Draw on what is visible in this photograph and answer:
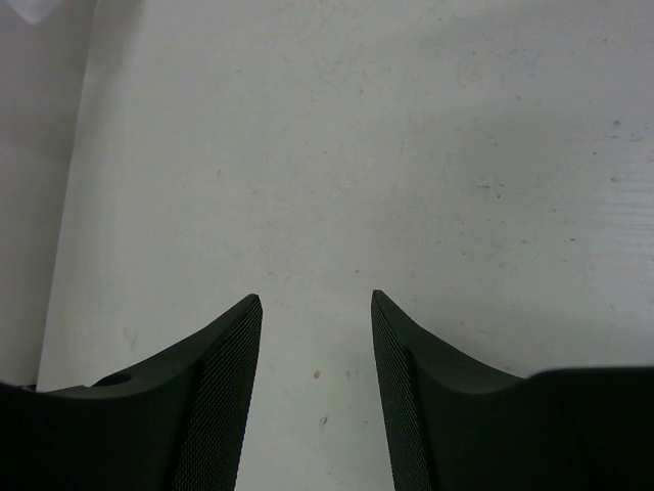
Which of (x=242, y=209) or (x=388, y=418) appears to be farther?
(x=242, y=209)

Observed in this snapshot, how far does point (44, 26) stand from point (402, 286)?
71.0 cm

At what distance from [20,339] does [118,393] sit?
0.728 meters

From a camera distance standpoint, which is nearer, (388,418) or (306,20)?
(388,418)

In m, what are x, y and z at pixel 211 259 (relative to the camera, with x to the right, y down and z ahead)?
(-0.098, 0.008, 0.333)

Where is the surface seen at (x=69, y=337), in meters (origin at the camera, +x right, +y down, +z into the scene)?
(-0.341, 0.116, 0.523)

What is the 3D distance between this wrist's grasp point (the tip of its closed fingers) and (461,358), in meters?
0.072

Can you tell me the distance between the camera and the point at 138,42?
479 mm

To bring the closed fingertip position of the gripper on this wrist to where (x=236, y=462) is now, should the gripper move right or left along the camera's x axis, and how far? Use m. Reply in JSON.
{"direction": "left", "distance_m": 0.020}

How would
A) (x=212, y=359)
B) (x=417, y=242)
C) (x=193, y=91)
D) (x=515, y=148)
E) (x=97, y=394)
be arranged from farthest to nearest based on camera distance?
1. (x=193, y=91)
2. (x=417, y=242)
3. (x=515, y=148)
4. (x=212, y=359)
5. (x=97, y=394)

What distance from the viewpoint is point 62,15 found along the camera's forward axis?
2.041 ft

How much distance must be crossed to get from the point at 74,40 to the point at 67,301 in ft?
1.370

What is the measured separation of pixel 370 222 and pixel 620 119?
0.410ft

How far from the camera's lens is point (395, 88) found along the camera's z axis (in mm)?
232

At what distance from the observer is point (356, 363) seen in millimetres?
230

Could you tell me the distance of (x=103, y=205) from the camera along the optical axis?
19.47 inches

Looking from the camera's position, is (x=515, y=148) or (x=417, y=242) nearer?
(x=515, y=148)

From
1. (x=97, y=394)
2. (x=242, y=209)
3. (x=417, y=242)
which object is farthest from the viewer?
(x=242, y=209)

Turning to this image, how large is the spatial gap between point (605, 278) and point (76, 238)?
1.958 ft

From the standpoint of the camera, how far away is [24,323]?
0.623 m

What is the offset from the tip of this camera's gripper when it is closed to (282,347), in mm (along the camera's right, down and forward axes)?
(-26, 46, 120)

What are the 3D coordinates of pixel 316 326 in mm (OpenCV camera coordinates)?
(-8, 49, 252)

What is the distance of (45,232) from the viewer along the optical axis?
63.1 centimetres

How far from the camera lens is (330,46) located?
0.885 feet

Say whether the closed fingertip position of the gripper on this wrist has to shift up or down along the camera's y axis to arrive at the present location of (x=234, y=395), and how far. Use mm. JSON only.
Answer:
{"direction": "down", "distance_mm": 20}

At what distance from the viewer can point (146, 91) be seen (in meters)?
0.448

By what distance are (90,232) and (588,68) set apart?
543 millimetres
